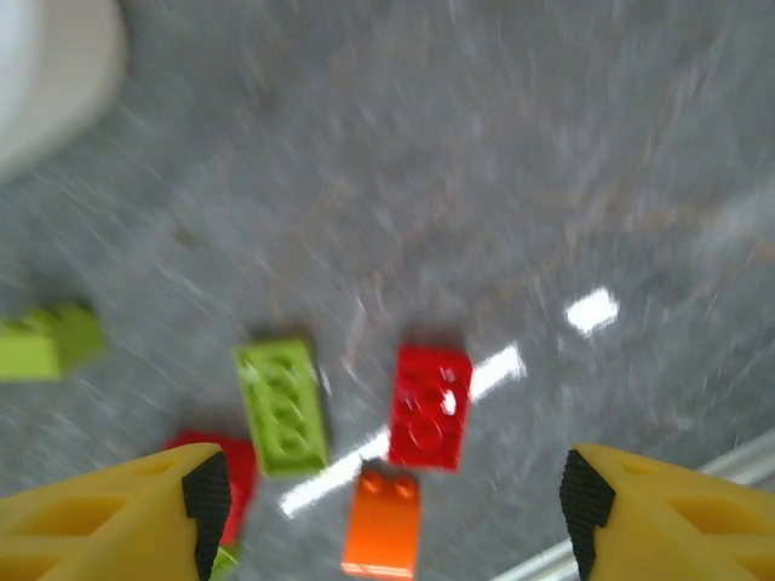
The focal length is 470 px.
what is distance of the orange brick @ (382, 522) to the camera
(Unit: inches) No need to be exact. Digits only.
8

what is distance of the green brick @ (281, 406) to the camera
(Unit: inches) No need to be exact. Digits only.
8

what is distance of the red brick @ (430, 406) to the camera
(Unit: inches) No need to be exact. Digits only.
8

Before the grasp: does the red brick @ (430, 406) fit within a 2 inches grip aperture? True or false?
True.

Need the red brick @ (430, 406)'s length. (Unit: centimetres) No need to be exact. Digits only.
5

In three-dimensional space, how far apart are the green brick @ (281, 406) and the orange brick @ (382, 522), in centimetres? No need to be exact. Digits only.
7

